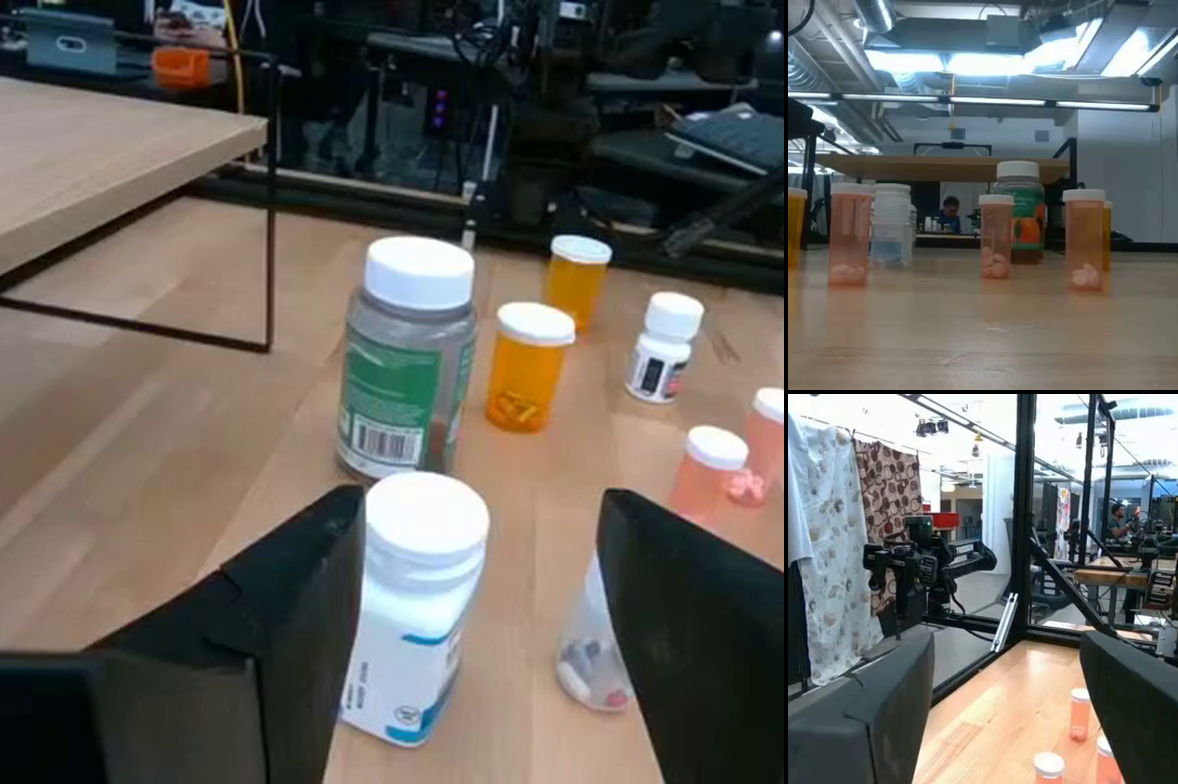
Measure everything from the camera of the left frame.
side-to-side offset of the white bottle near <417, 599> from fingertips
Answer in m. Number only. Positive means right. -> -0.012
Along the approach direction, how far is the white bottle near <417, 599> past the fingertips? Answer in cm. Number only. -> 8.5
